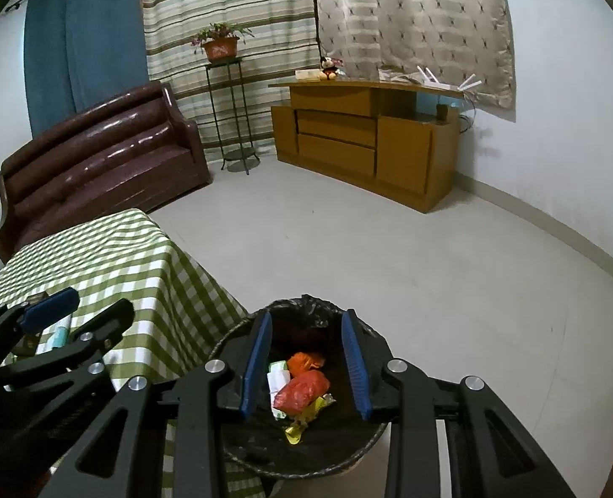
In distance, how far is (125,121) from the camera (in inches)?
60.36

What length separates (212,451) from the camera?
4.4 cm

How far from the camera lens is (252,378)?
0.245 ft

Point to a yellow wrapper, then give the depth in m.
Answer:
(303, 422), 0.273 m

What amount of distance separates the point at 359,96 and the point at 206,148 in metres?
1.37

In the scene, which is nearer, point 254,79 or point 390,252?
point 390,252

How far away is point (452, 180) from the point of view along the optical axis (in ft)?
4.54

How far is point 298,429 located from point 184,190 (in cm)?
178.8

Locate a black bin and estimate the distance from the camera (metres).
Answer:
(240, 453), 0.189 metres

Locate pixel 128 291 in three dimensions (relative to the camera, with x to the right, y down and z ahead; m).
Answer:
(-0.169, 0.040, 0.204)

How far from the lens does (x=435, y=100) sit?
1253 millimetres

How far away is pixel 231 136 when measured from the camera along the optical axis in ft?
6.36

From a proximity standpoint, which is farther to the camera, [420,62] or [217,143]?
[217,143]

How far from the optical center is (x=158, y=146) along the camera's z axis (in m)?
1.72

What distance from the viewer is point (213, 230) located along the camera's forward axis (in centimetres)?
133.2

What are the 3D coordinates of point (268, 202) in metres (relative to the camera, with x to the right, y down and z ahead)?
(-0.223, -0.270, 1.502)

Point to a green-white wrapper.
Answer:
[276, 371]

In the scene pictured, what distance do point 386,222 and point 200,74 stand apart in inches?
74.93

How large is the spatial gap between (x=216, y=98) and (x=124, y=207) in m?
1.08
